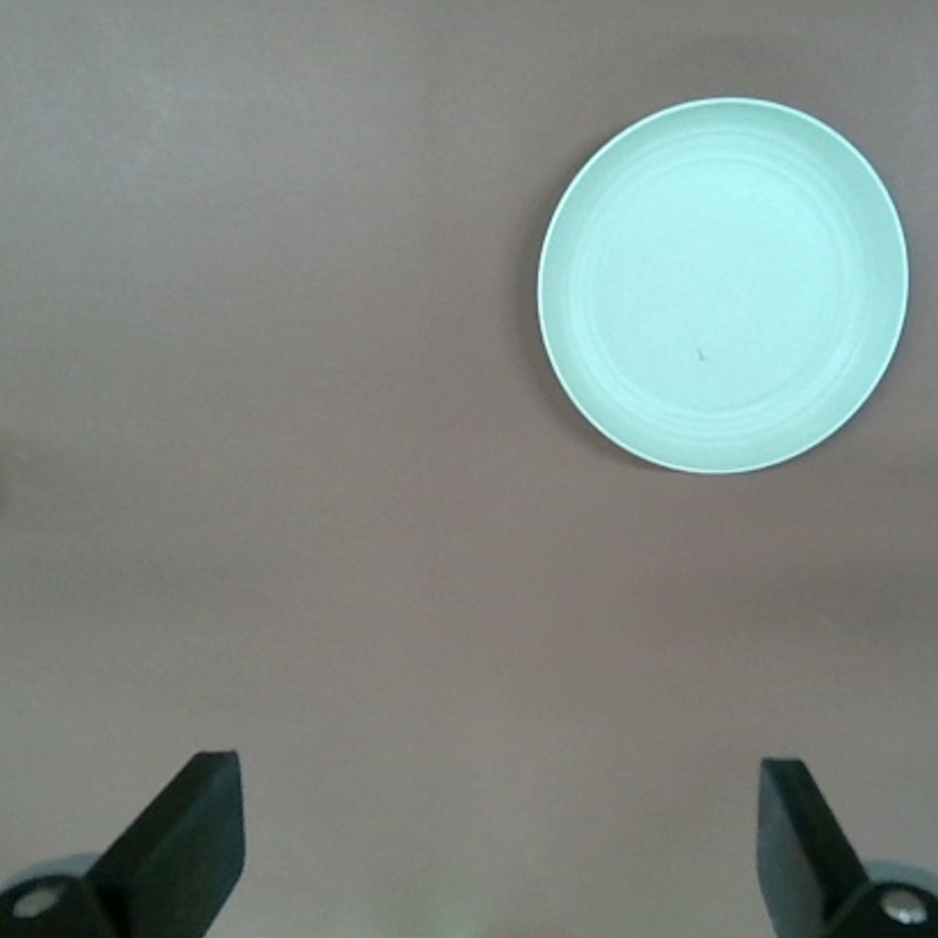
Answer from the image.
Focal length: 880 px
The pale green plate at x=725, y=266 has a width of 0.22 m.
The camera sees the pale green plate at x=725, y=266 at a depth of 0.55 m.
